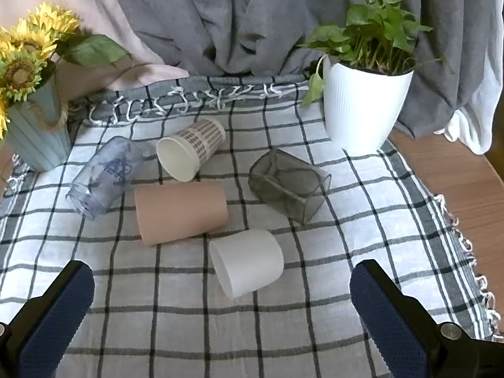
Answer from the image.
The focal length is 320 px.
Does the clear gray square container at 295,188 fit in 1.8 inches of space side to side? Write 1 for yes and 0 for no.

0

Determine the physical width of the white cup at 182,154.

2.3 inches.

